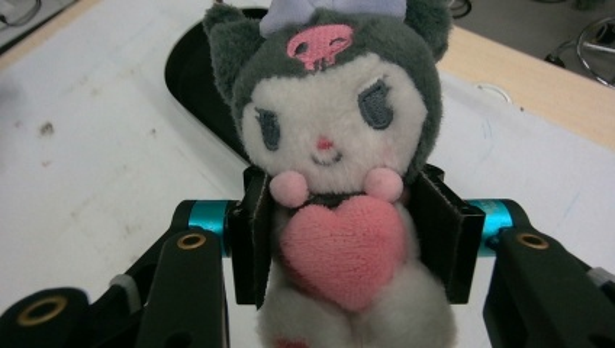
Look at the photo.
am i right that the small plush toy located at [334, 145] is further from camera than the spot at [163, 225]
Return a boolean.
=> false
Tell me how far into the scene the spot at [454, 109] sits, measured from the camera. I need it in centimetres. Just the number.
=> 30.2
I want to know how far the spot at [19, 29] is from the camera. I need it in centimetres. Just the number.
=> 51.2
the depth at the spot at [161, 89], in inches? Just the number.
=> 15.2
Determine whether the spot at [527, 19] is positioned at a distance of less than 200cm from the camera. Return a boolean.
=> true
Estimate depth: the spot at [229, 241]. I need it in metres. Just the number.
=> 0.075
